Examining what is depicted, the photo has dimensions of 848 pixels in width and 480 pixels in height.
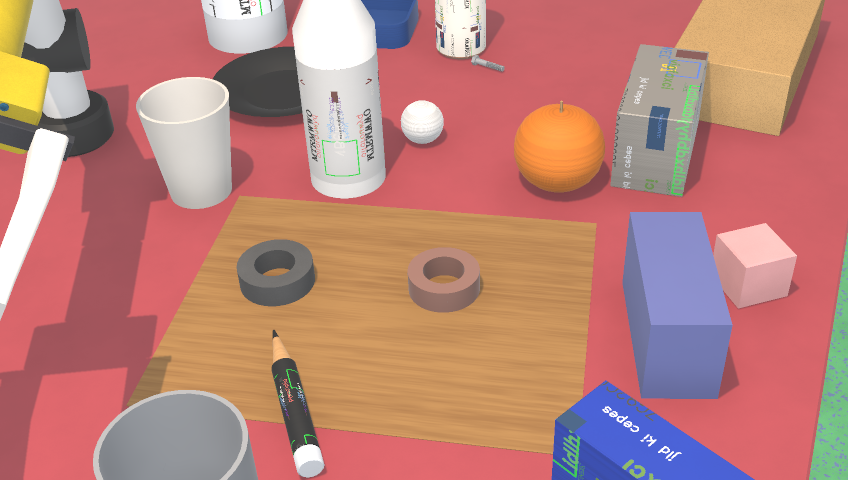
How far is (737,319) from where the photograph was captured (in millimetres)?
766

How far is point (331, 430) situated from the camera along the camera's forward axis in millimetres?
696

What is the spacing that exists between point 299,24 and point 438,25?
11.29 inches

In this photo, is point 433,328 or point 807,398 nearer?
point 807,398

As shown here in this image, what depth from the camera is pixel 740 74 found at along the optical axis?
0.94 metres

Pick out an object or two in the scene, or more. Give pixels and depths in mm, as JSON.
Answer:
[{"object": "marker", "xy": [295, 412], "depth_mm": 685}, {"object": "box", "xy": [658, 120], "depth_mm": 850}]

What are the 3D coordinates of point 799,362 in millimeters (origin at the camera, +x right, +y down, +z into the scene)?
(264, 86, 729)

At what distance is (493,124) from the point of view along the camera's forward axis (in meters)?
0.99

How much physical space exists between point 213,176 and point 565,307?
1.053 ft

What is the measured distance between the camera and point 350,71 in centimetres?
83.1

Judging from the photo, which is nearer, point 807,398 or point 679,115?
point 807,398

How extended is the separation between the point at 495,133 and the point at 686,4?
347 mm

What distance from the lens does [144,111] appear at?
0.87 m

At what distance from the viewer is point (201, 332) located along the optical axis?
0.78 meters

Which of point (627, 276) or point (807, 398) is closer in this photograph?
point (807, 398)

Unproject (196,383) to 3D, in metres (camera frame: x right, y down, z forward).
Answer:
(-0.161, 0.102, 0.734)

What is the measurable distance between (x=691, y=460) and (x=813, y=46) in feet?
2.50

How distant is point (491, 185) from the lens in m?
0.91
